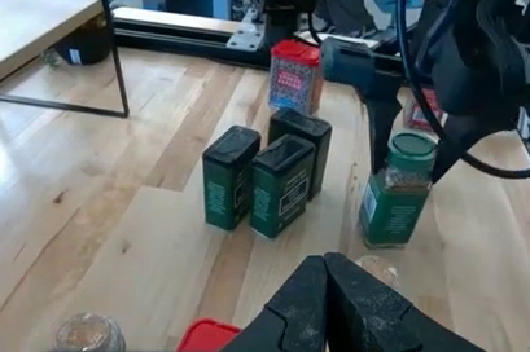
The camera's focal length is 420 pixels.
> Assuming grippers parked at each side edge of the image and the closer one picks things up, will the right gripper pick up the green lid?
yes
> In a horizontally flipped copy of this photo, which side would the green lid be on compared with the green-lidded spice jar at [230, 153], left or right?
left
